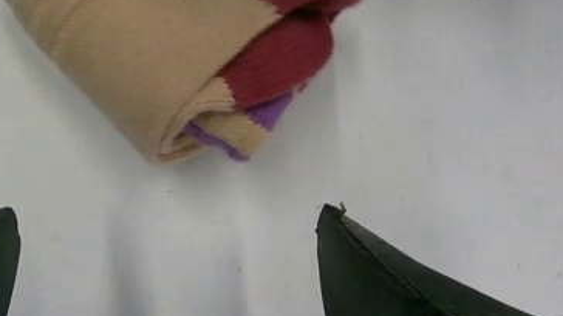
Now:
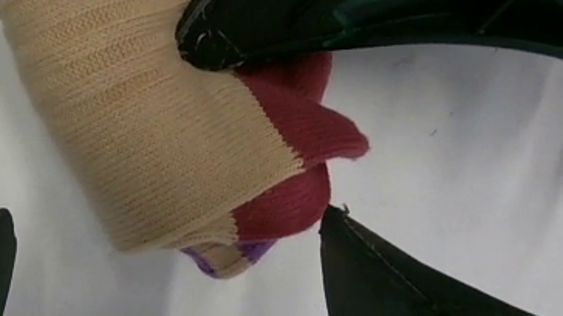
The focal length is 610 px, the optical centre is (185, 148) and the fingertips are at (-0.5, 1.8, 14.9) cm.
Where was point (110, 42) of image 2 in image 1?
out of view
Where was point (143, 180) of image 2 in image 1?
[130, 70]
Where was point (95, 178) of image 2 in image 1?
[97, 87]
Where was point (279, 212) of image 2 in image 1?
[274, 68]
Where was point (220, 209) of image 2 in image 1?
[203, 73]
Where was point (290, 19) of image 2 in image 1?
out of view
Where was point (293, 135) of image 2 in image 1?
out of view
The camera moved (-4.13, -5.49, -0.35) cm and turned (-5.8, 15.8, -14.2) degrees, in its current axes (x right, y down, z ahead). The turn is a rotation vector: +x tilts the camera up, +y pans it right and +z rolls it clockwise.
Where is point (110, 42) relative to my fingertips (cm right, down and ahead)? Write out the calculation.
In image 1: out of view, so can't triangulate
Depth ≈ 15.7 cm
Right of the camera = (x − centre x) × depth ÷ focal length = (110 − 185) × 15.7 ÷ 610 = -1.9 cm
Down from the camera = (y − centre y) × depth ÷ focal length = (42 − 148) × 15.7 ÷ 610 = -2.7 cm
From the fingertips = (right, down, depth) − fingertips = (-1.9, -2.7, 15.7) − (-0.5, 1.8, 14.9) = (-1.4, -4.5, 0.8) cm
Between the fingers? no
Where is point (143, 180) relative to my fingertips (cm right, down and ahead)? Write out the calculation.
In image 1: (130, 70)
Lens distortion: small
Without the rotation = (130, 70) rotated by (5.8, -15.8, 14.2) degrees = (-18, -35)
Shift in y = -35 − 180 = -215 px
Pixels from centre = -35 − 148 = -183 px
Depth = (focal length × move down − pixels from centre × move ahead) ÷ shift = (610 × (-5.49) − (-183) × (-0.35)) ÷ (-215) = (-3348.9 − 64.05) ÷ (-215) = -3412.95 ÷ (-215) = 15.9 cm
Right of the camera = (x − centre x) × depth ÷ focal length = (143 − 185) × 15.9 ÷ 610 = -1.1 cm
Down from the camera = (y − centre y) × depth ÷ focal length = (180 − 148) × 15.9 ÷ 610 = 0.8 cm
From the fingertips = (right, down, depth) − fingertips = (-1.1, 0.8, 15.9) − (-0.5, 1.8, 14.9) = (-0.6, -1.0, 1.0) cm
Between the fingers? maybe
